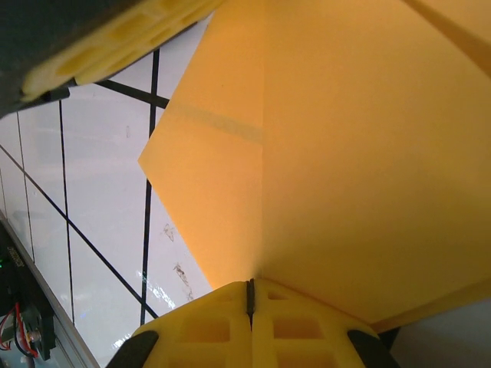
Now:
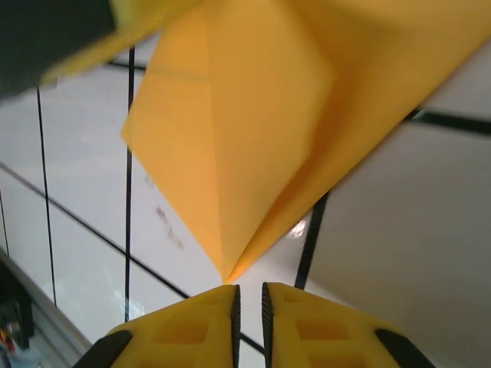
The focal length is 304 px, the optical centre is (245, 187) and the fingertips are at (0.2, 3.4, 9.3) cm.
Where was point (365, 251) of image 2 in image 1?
out of view
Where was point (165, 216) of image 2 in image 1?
[185, 277]
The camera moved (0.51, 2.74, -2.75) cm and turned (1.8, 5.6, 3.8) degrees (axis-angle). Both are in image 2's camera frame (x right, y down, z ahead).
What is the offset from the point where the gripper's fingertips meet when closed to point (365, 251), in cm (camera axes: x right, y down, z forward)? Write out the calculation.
In image 1: out of view, so can't triangulate
Estimated depth ≈ 9.1 cm
Right of the camera = (x − centre x) × depth ÷ focal length = (365 − 245) × 9.1 ÷ 304 = 3.6 cm
Down from the camera = (y − centre y) × depth ÷ focal length = (251 − 187) × 9.1 ÷ 304 = 1.9 cm
From the fingertips = (right, down, depth) − fingertips = (3.6, 1.9, 9.1) − (0.2, 3.4, 9.3) = (3.4, -1.5, -0.2) cm
Would the fingertips close on that exact spot? maybe
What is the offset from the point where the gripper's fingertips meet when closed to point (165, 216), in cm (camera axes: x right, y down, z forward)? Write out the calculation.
In image 1: (185, 277)
Lens distortion: small
Corrected for the turn = (185, 277) rotated by (-1.8, -5.6, -3.8) degrees = (159, 295)
Shift in y = 295 − 216 = 79 px
Pixels from centre = 295 − 187 = 108 px
Depth = (focal length × move down − pixels from centre × move ahead) ÷ shift = (304 × 2.74 − 108 × (-2.75)) ÷ 79 = (832.96 − (-297)) ÷ 79 = 1129.96 ÷ 79 = 14.3 cm
Right of the camera = (x − centre x) × depth ÷ focal length = (165 − 245) × 14.3 ÷ 304 = -3.8 cm
Down from the camera = (y − centre y) × depth ÷ focal length = (216 − 187) × 14.3 ÷ 304 = 1.4 cm
From the fingertips = (right, down, depth) − fingertips = (-3.8, 1.4, 14.3) − (0.2, 3.4, 9.3) = (-4.0, -2.0, 5.0) cm
Would the fingertips close on that exact spot? no
